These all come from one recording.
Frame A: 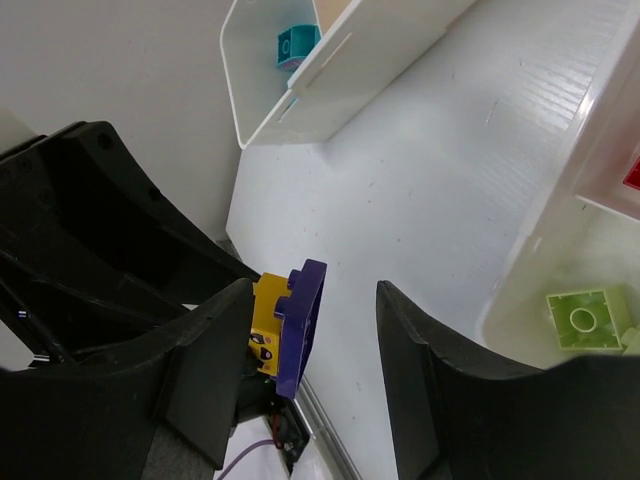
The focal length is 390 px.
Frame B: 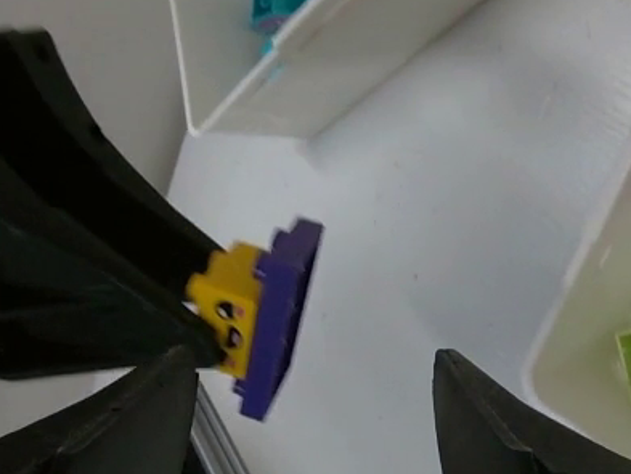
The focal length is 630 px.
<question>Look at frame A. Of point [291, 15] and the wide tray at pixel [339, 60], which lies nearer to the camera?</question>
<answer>wide tray at pixel [339, 60]</answer>
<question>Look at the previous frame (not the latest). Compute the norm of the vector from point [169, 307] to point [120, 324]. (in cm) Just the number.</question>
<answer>2.4</answer>
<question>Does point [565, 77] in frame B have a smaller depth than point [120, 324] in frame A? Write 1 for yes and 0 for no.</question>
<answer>0</answer>
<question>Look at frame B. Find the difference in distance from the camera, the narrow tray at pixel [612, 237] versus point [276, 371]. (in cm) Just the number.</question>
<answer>3.8</answer>
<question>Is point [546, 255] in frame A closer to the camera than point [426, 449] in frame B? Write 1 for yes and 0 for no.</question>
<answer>1</answer>
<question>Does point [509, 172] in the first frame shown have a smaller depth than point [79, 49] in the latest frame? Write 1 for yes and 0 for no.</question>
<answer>1</answer>
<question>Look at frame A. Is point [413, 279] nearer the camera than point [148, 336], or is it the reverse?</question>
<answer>point [148, 336]</answer>
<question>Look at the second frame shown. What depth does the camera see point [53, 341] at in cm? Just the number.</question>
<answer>21.0</answer>
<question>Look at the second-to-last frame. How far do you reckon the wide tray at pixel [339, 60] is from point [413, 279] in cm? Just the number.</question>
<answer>18.7</answer>
